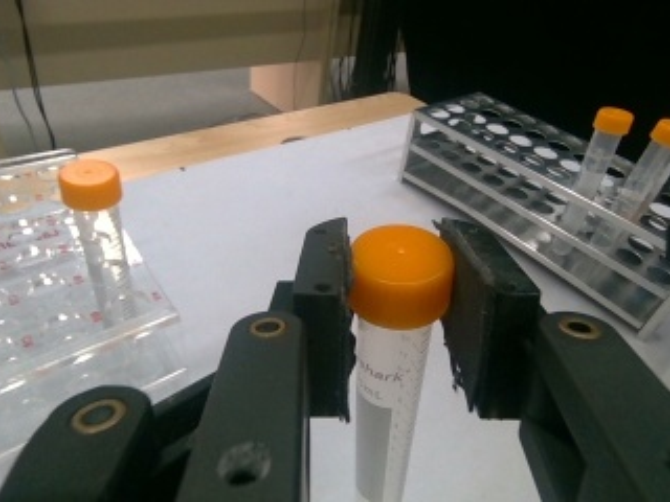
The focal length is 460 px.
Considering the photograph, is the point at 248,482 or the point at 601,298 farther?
the point at 601,298

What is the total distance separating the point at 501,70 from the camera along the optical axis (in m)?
1.20

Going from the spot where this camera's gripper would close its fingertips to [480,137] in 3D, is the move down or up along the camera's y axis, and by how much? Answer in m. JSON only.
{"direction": "up", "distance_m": 0.096}

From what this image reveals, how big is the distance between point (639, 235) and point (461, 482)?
196mm

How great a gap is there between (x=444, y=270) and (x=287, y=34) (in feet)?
5.68

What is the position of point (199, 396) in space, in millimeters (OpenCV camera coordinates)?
(-21, 23, 71)

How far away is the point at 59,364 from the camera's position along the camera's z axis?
0.17 meters

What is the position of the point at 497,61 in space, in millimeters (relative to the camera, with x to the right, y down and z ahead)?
(435, -508, 1203)

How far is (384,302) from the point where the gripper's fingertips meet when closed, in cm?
2.0

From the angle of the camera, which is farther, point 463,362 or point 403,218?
point 403,218

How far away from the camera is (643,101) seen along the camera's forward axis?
92.6 cm

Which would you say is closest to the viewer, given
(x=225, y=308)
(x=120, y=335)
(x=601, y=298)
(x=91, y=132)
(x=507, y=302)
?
(x=507, y=302)

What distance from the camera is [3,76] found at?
1228 mm

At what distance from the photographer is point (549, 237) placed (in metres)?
0.35

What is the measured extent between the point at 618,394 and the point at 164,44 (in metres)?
1.62

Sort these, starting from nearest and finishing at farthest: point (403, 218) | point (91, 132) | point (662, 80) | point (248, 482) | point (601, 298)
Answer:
1. point (248, 482)
2. point (601, 298)
3. point (403, 218)
4. point (662, 80)
5. point (91, 132)

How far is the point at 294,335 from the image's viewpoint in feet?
0.23

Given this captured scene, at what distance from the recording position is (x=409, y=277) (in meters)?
0.09

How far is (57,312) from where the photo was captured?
0.18 meters

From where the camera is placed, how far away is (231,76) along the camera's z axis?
96.81 inches

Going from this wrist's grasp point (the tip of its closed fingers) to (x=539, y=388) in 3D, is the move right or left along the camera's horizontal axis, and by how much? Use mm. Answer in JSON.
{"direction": "right", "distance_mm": 21}

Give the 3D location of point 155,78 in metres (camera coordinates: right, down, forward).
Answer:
(-0.896, -0.867, 2.296)

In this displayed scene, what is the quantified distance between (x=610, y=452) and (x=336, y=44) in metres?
1.91

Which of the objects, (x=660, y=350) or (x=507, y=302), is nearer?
(x=507, y=302)

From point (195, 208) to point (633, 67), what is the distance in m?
0.98

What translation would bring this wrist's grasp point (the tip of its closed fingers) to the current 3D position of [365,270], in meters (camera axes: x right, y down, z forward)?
(-0.006, 0.002, -0.017)

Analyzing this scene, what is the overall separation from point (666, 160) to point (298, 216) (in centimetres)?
26.2
